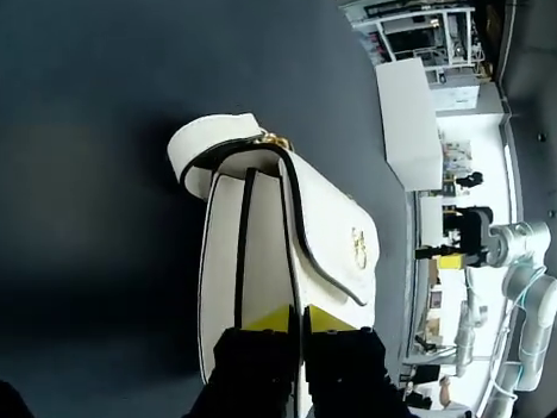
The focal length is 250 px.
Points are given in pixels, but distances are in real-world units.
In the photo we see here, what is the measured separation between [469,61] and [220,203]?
164.91 inches

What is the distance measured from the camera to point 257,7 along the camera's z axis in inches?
7.82

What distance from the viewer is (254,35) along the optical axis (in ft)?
0.64

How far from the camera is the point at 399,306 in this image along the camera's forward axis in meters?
0.70

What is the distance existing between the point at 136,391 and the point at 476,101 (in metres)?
5.46

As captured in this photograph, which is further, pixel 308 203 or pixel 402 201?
pixel 402 201

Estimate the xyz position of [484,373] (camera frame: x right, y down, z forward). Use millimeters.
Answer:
(3758, 3036, 2687)

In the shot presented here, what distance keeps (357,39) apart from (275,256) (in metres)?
0.65

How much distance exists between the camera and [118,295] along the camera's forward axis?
10.3 cm

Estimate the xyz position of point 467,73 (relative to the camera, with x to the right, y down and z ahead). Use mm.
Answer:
(3095, -2354, 2885)

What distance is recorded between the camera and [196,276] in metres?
0.14

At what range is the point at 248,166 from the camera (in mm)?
131

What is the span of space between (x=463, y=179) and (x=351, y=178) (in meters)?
5.30

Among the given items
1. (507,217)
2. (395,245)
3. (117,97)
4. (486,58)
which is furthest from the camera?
(507,217)

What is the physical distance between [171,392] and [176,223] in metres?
0.10

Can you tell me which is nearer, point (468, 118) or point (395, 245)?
point (395, 245)

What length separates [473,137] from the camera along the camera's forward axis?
4180 mm

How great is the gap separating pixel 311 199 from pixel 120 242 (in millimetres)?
99

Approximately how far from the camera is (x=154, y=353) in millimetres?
112

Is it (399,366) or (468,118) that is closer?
(399,366)

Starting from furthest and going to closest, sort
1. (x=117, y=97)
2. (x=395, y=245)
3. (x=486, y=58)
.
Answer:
(x=486, y=58) > (x=395, y=245) > (x=117, y=97)

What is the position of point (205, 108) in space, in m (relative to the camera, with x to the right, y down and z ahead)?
(-0.050, -0.067, 0.155)

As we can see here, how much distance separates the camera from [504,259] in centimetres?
36.9
